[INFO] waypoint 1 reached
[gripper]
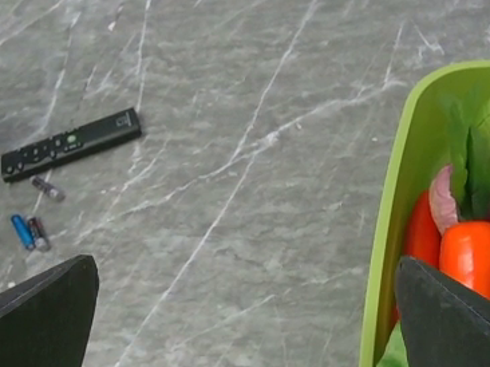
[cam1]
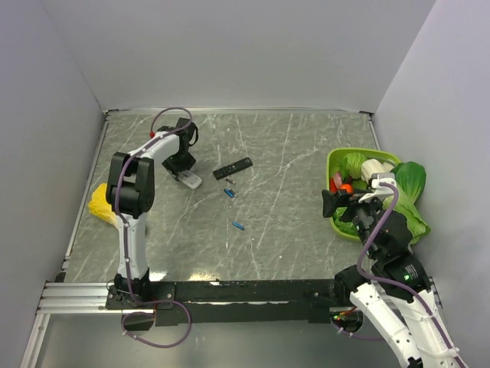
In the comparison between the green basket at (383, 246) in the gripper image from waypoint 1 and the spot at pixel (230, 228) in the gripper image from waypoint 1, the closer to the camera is the green basket at (383, 246) in the gripper image from waypoint 1.
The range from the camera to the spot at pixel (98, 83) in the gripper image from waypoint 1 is 62.9 cm.
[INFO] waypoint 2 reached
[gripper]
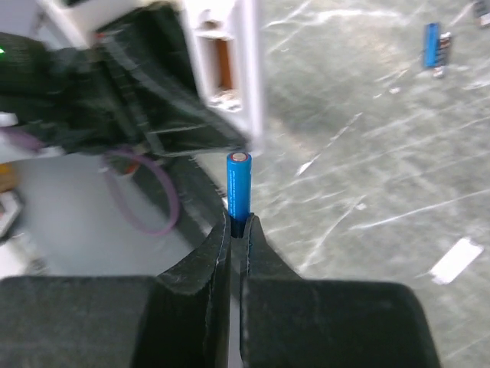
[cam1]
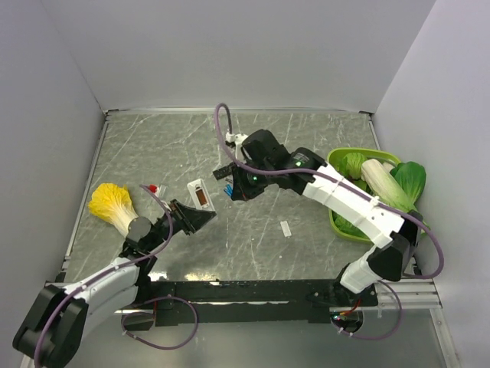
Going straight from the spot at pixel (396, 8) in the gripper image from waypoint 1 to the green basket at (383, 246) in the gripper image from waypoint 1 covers 36.2 cm.
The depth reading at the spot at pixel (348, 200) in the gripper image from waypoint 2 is 38.3 cm.
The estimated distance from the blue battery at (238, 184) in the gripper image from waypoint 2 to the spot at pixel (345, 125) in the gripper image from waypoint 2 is 28.2 cm.
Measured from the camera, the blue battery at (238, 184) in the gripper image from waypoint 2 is 12.5 cm away.
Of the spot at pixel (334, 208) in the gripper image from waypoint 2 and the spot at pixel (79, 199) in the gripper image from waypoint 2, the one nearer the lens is the spot at pixel (334, 208) in the gripper image from waypoint 2.
